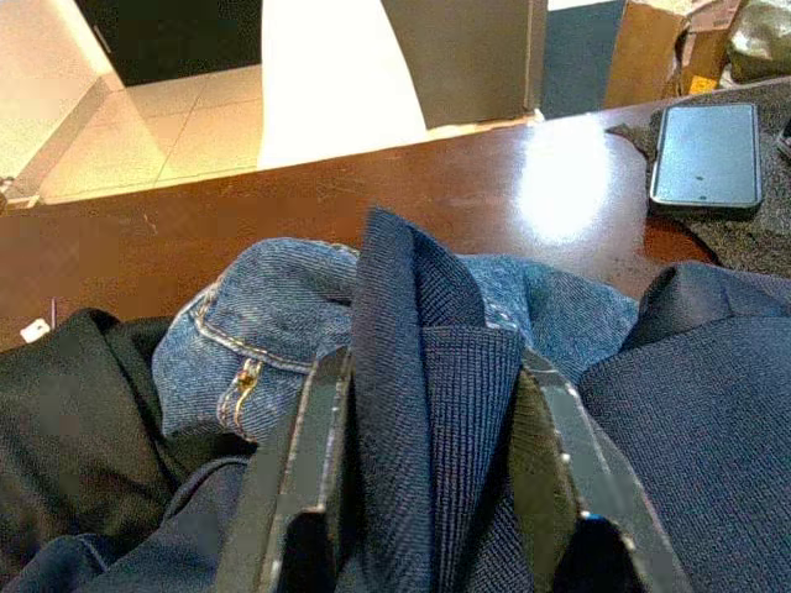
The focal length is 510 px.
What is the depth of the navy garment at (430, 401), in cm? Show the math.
Real size ~ 2.7 cm
Endpoints: (355, 400), (508, 404)
Size in pixels = sqrt((508 - 355)**2 + (404 - 400)**2) = 153 px
Depth = focal length * real size / size in pixels = 510 * 2.7 / 153 = 9.0 cm
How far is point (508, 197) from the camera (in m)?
0.448
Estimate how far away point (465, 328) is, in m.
0.090
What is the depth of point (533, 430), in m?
0.080
